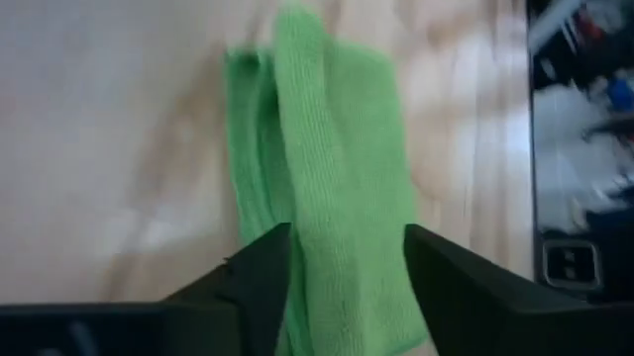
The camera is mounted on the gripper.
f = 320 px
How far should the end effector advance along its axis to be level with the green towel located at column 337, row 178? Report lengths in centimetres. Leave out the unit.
2
